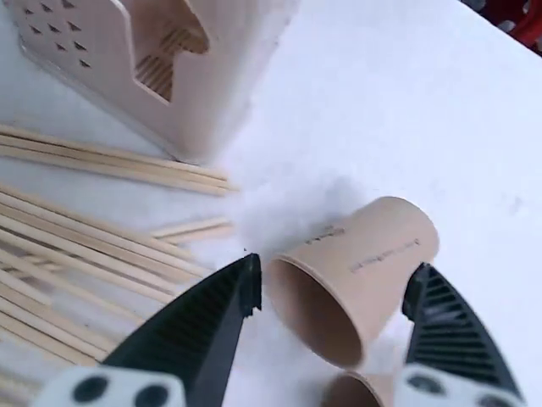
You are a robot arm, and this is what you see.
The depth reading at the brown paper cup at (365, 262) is 18.5 centimetres.
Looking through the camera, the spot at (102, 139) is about 23.0 centimetres away.
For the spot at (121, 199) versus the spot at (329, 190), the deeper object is the spot at (329, 190).
